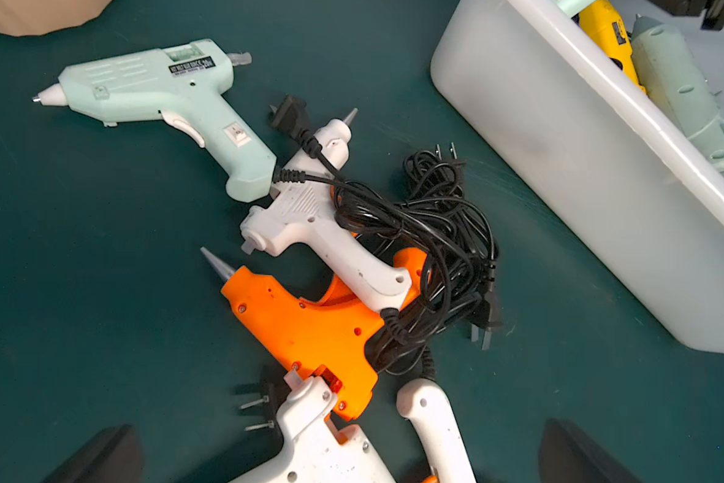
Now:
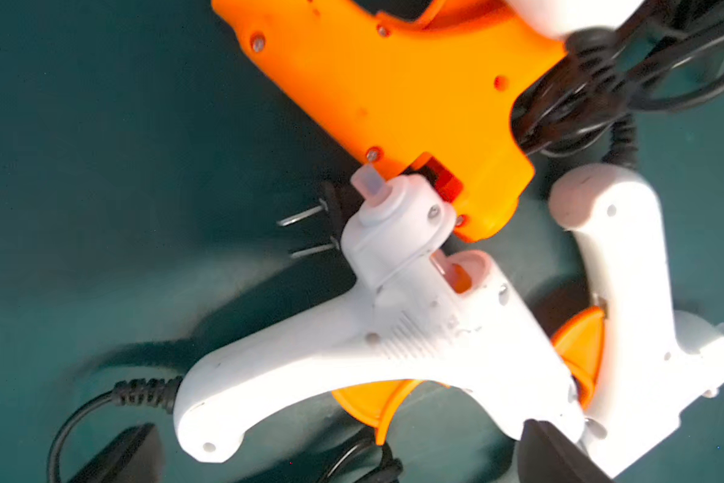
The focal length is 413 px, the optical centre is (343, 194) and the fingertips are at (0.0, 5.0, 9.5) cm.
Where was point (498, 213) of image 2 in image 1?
[361, 400]
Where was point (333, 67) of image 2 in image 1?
[277, 321]
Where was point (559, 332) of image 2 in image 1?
out of view
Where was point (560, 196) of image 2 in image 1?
[400, 398]
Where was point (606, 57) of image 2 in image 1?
[394, 320]
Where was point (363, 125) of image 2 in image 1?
[291, 349]
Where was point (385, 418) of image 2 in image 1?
out of view
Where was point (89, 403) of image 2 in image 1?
out of view
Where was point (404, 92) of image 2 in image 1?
[312, 334]
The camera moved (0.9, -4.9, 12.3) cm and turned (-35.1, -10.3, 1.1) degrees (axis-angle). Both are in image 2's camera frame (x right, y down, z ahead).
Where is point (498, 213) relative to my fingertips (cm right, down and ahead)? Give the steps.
Same point in image 1: (361, 400)
Lens distortion: small, but non-square pixels can throw off triangulation
Depth ≈ 11.9 cm
Right of the camera = (x − centre x) × depth / focal length = (498 − 343) × 11.9 / 413 = 4.5 cm
Down from the camera = (y − centre y) × depth / focal length = (213 − 194) × 11.9 / 413 = 0.5 cm
From the fingertips = (right, down, depth) − fingertips = (4.5, 0.5, 11.9) − (0.0, 5.0, 9.5) = (4.5, -4.5, 2.4) cm
Is that point where the fingertips would close? no
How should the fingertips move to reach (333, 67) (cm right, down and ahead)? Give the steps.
Same point in image 1: (277, 321)
Lens distortion: small, but non-square pixels can throw off triangulation
Depth ≈ 10.8 cm
Right of the camera ≈ -0.3 cm
Down from the camera ≈ -3.1 cm
From the fingertips = (right, down, depth) − fingertips = (-0.3, -3.1, 10.8) − (0.0, 5.0, 9.5) = (-0.3, -8.1, 1.3) cm
Is that point where the fingertips would close? no
